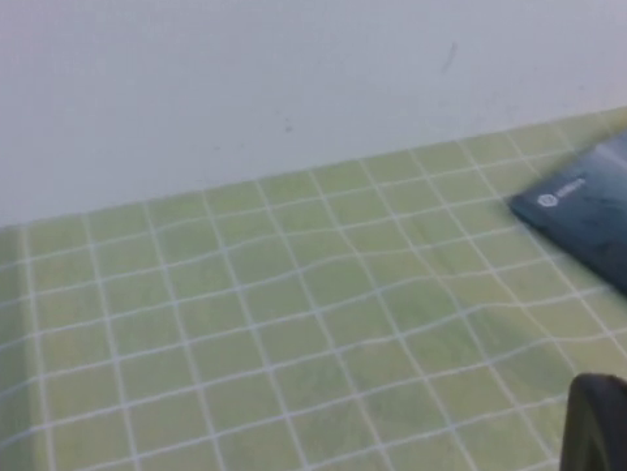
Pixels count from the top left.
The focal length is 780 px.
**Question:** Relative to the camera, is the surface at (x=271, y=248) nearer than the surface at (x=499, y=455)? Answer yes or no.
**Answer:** No.

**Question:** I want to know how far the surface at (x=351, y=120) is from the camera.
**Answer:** 0.714m.

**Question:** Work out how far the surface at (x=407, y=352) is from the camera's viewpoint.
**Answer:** 0.575m.

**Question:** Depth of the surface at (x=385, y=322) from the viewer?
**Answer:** 0.596m.

